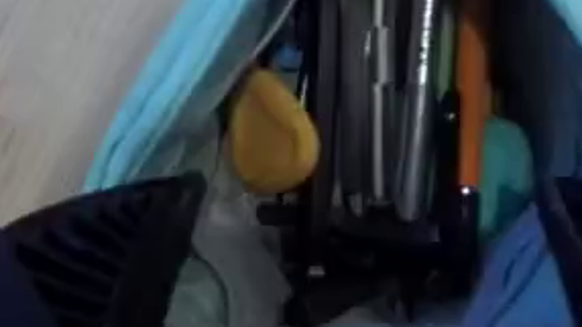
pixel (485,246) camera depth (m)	0.24
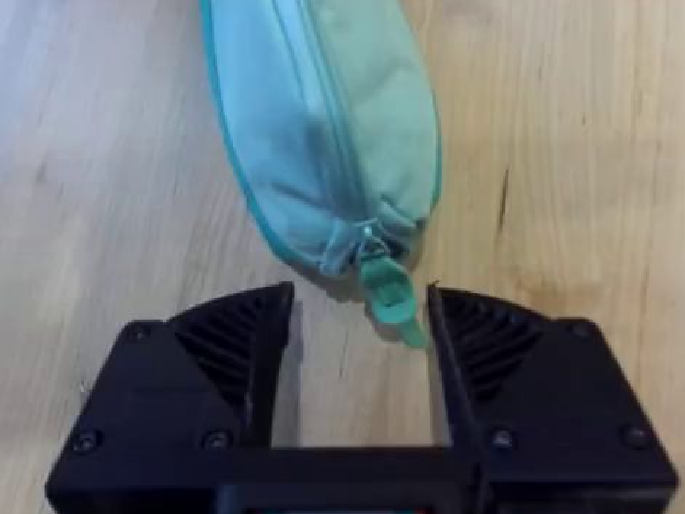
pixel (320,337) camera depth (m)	0.23
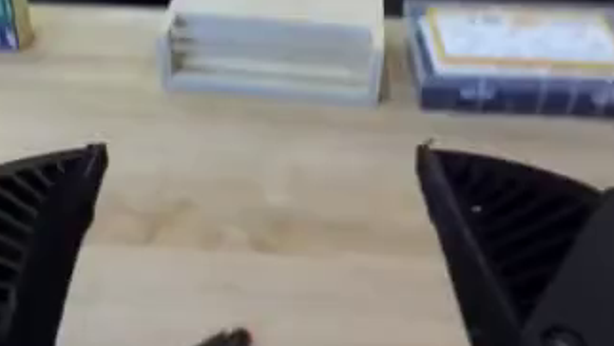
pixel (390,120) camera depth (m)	0.56
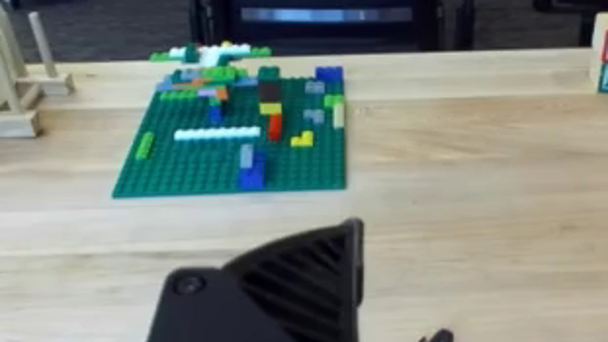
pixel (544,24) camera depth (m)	2.24
